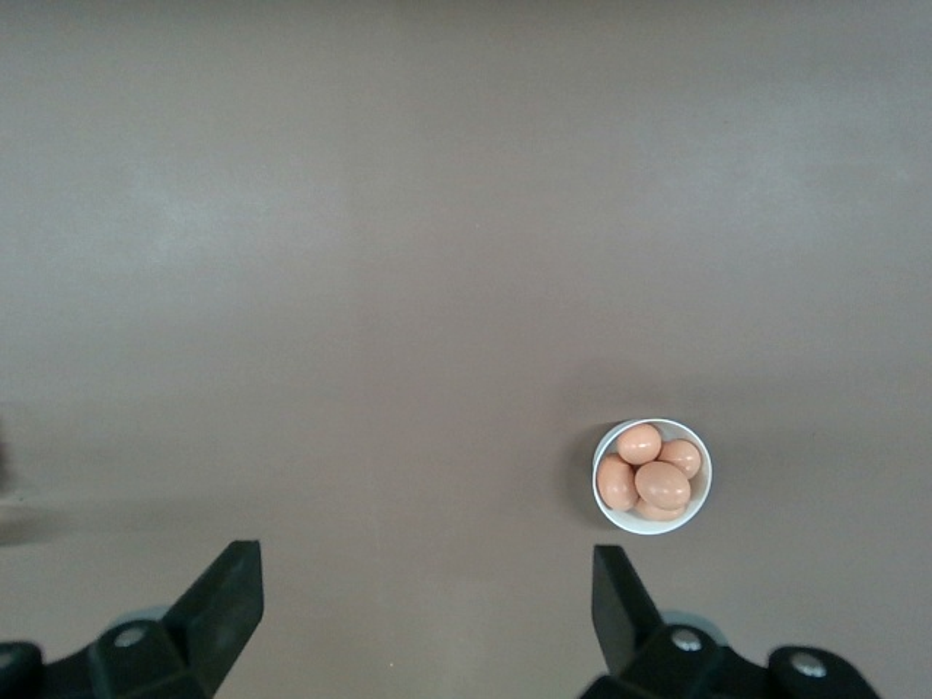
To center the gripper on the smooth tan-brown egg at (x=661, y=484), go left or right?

right

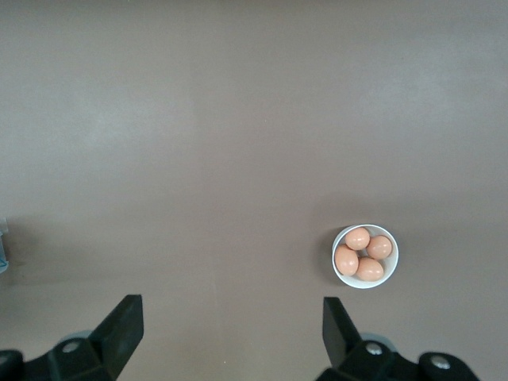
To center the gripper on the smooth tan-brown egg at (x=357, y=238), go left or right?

right

